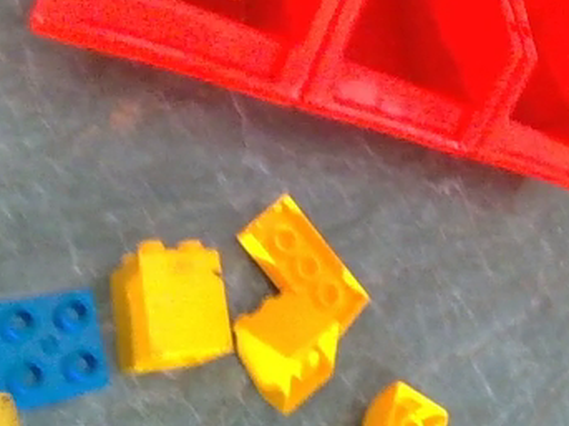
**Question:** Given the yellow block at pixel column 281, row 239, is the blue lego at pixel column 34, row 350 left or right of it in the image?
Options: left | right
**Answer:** left

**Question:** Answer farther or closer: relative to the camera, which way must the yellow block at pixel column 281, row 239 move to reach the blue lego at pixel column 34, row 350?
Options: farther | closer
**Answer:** closer

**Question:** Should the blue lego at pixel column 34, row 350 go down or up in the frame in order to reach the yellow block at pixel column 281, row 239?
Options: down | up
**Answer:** up

